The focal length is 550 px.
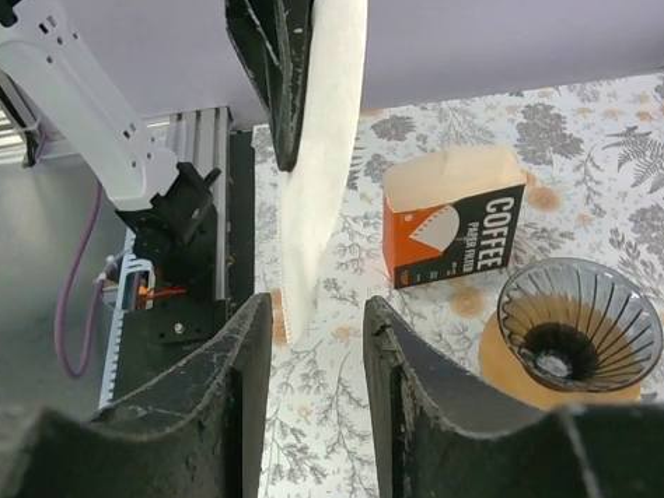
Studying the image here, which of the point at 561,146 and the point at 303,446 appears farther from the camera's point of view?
the point at 561,146

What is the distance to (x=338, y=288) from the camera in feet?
2.03

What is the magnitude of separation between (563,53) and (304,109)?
78.0 cm

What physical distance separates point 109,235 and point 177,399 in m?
0.67

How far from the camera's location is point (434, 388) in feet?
0.28

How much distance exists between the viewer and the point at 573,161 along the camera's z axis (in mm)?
709

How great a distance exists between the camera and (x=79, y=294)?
0.64 meters

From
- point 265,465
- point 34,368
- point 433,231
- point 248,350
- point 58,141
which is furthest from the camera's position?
point 58,141

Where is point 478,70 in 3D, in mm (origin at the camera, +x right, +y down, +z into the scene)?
(226, -276, 847)

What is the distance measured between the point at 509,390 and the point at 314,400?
0.20 metres

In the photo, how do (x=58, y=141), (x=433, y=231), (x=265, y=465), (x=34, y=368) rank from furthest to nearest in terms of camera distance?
(x=58, y=141), (x=34, y=368), (x=433, y=231), (x=265, y=465)

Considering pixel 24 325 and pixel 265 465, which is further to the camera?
pixel 24 325

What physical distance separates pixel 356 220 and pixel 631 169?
35.2cm

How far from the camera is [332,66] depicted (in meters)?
0.18

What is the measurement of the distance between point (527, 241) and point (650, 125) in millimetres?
276

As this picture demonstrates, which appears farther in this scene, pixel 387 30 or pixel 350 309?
pixel 387 30

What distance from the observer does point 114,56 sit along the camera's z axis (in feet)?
2.50

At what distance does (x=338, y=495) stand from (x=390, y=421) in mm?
426

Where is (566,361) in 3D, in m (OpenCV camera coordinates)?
(0.191, 0.092, 0.448)

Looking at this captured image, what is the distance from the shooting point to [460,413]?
74mm

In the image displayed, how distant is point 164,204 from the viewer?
51.8cm

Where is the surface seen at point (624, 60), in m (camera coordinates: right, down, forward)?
(0.462, -0.298, 0.865)

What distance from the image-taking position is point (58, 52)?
0.42 meters
